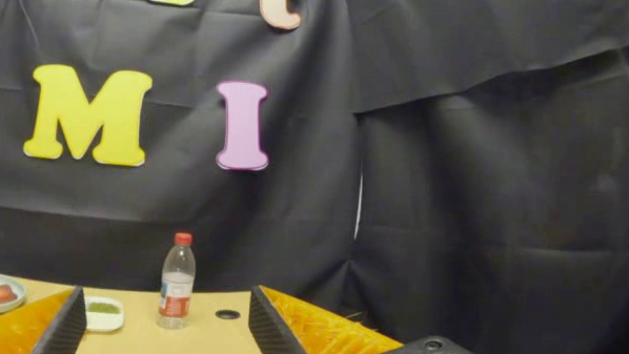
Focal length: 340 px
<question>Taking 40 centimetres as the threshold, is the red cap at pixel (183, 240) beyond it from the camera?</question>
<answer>Yep.</answer>
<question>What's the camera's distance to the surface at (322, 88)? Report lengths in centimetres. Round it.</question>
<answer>114</answer>
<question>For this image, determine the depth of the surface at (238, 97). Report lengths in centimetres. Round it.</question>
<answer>101</answer>
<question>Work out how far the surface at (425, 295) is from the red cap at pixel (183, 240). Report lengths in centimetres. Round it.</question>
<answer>70</answer>
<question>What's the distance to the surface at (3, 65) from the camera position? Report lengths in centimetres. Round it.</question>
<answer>60</answer>
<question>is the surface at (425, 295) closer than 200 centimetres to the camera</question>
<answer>Yep.</answer>
